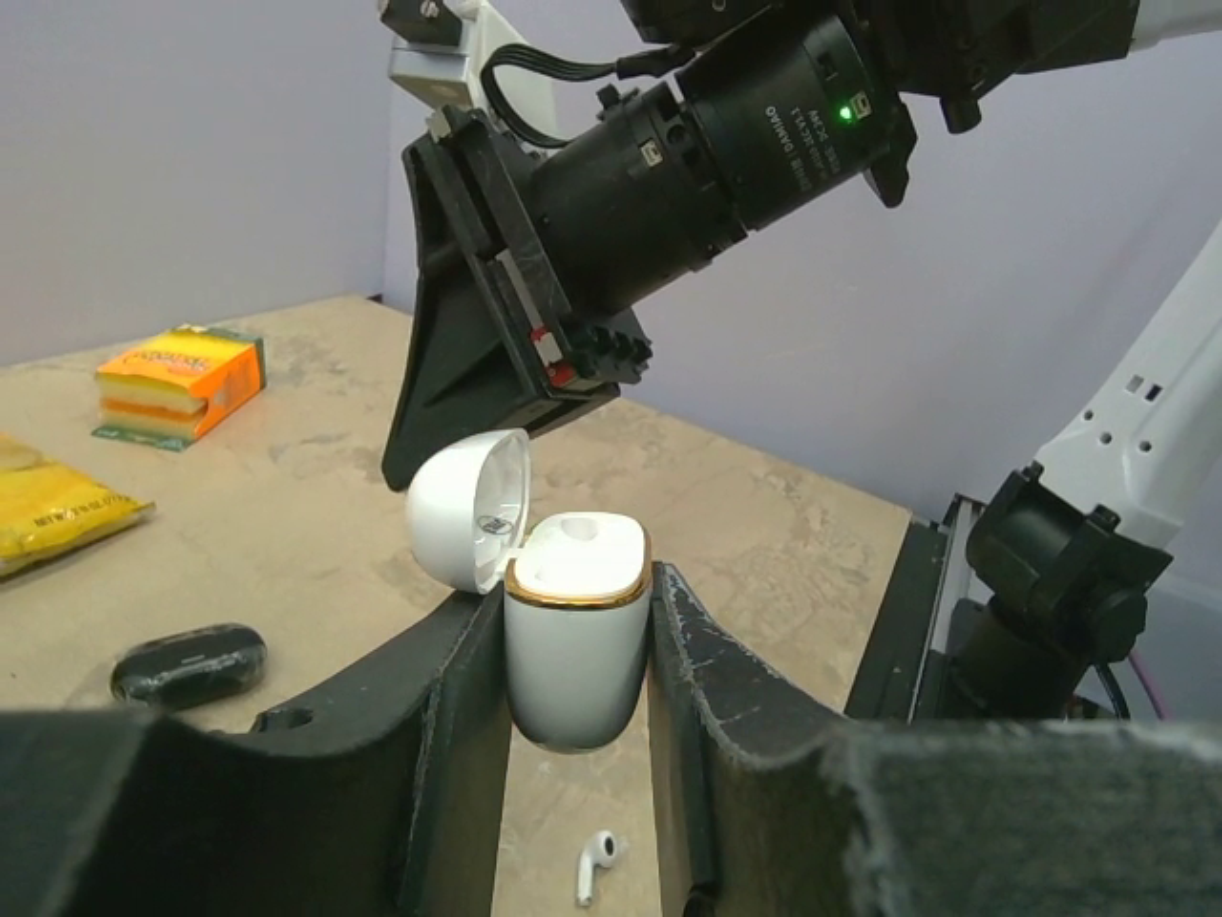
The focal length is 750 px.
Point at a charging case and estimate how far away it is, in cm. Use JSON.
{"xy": [579, 581], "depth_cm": 11.2}
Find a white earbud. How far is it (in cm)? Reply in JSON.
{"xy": [600, 851], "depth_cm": 32.7}
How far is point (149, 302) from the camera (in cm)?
70.4
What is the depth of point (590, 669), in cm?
10.9
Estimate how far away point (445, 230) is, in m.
0.251
